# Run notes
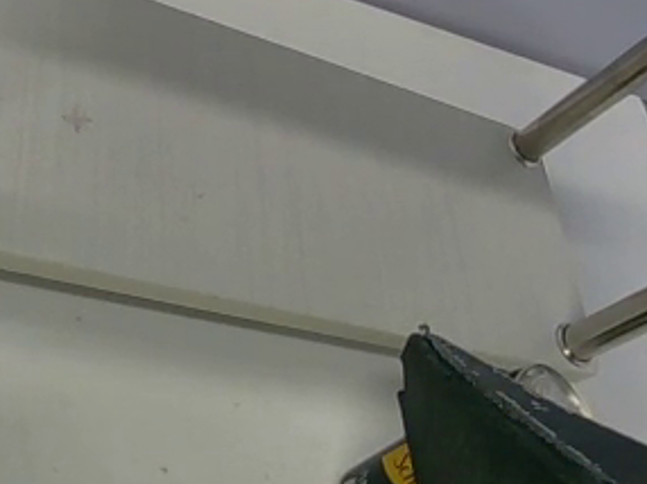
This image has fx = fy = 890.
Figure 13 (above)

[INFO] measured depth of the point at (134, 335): 493 millimetres
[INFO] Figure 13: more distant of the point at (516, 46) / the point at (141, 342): the point at (516, 46)
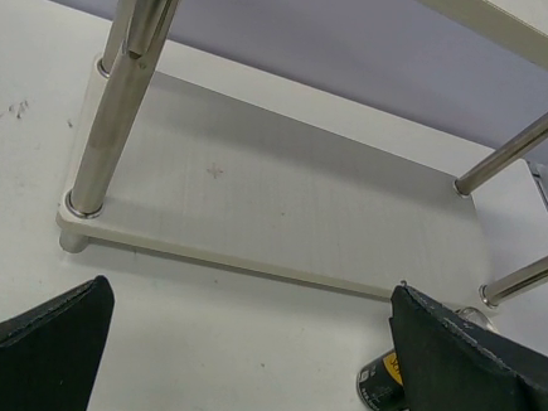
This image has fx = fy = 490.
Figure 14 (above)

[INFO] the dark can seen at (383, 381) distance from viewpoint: 470 millimetres
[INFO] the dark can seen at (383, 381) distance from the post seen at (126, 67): 366 millimetres
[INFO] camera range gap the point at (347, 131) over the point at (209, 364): 280 millimetres
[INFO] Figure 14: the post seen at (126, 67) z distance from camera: 275 millimetres
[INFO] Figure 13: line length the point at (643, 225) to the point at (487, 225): 312 millimetres
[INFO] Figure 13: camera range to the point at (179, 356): 506 millimetres
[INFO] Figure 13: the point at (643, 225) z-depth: 872 millimetres
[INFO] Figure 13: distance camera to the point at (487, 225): 620 millimetres
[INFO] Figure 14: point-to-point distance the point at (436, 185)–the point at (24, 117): 486 millimetres
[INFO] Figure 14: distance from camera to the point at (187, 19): 632 millimetres
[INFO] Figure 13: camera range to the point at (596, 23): 885 millimetres
